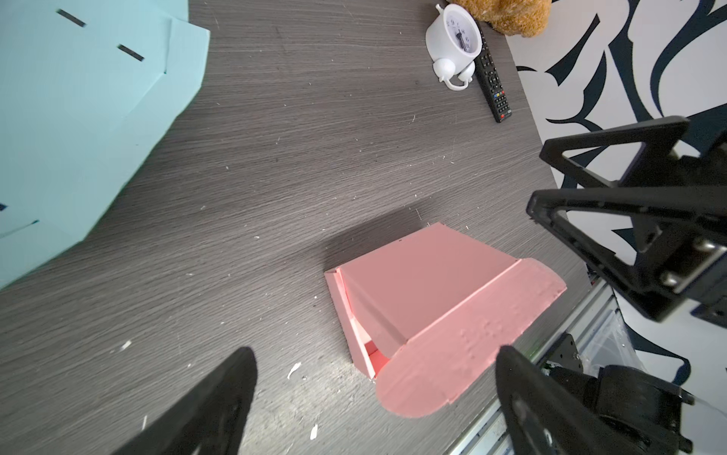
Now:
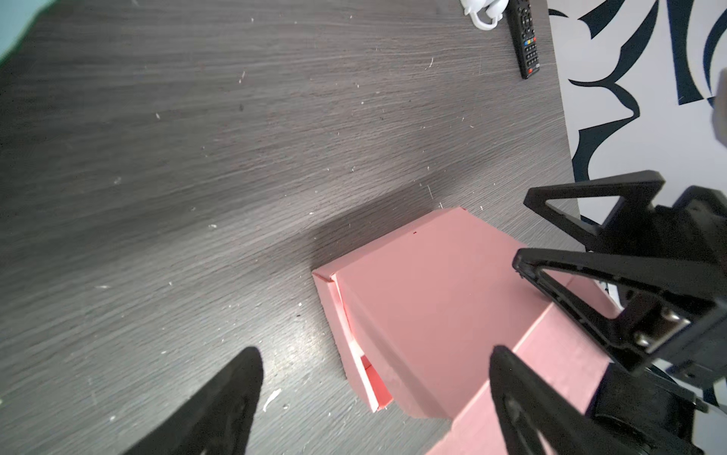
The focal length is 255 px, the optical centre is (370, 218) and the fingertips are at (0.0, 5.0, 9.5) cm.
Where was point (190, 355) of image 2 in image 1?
[239, 327]
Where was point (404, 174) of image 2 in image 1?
[396, 200]
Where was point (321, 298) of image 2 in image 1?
[331, 293]
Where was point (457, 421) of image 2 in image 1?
[412, 340]
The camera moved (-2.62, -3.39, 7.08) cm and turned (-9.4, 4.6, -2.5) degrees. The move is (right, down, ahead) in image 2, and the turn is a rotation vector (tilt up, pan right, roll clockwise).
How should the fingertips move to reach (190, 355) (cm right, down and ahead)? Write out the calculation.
In image 1: (239, 327)
Lens distortion: small
Corrected for the turn = (239, 327) rotated by (9.4, -4.6, 2.5) degrees = (216, 278)
Disparity in y = 278 − 355 = -77 px
Pixels from centre = 278 − 218 = 60 px
Depth = (focal length × move down − pixels from centre × move ahead) ÷ disparity = (255 × (-3.39) − 60 × 7.08) ÷ (-77) = (-864.45 − 424.8) ÷ (-77) = -1289.25 ÷ (-77) = 16.7 cm
Right of the camera ≈ -11.8 cm
Down from the camera ≈ 8.4 cm
Offset = (right, down, depth) − fingertips = (-11.8, 8.4, 16.7) − (0.0, 5.0, 9.5) = (-11.8, 3.4, 7.2) cm
Between the fingers? no
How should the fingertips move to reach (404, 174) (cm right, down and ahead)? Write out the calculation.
In image 1: (396, 200)
Lens distortion: small
Corrected for the turn = (396, 200) rotated by (9.4, -4.6, 2.5) degrees = (377, 158)
Disparity in x = 377 − 404 = -27 px
Pixels from centre = 377 − 370 = 7 px
Depth = (focal length × move right − pixels from centre × move ahead) ÷ disparity = (255 × (-2.62) − 7 × 7.08) ÷ (-27) = (-668.1 − 49.56) ÷ (-27) = -717.66 ÷ (-27) = 26.6 cm
Right of the camera ≈ 3.6 cm
Down from the camera ≈ -4.4 cm
Offset = (right, down, depth) − fingertips = (3.6, -4.4, 26.6) − (0.0, 5.0, 9.5) = (3.6, -9.4, 17.1) cm
Between the fingers? no
